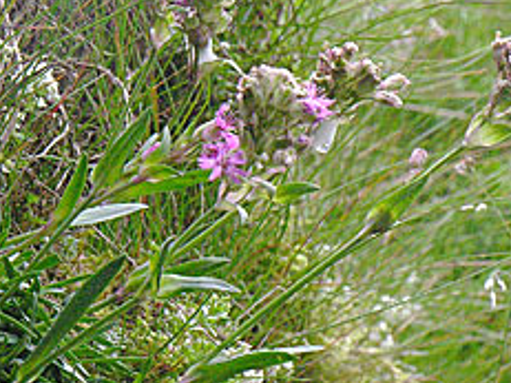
Prompt: how far past the green leaf at (244, 364) is the spot at pixel (202, 322), depth-wise
Response: My estimate is 9.4 centimetres.

Prompt: How far off is the narrow strap-shaped leaf at (67, 322) from whoever took this picture?
Response: Somewhere near 45.5 centimetres.

Prompt: How far does the green leaf at (244, 364) sit from the spot at pixel (335, 71)?
Response: Roughly 10.0 centimetres in a straight line.

Prompt: Please tell me the depth of the spot at pixel (3, 114) as seen from the camera.
Response: 50.0 centimetres or so.

